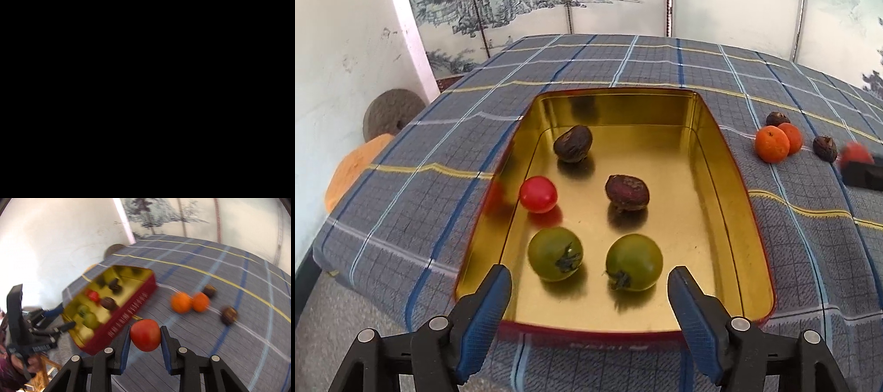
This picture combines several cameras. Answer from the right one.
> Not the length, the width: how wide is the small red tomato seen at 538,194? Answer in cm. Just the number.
3.1
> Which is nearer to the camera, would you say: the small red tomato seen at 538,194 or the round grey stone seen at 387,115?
small red tomato
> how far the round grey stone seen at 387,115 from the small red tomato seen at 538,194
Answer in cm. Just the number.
153.3
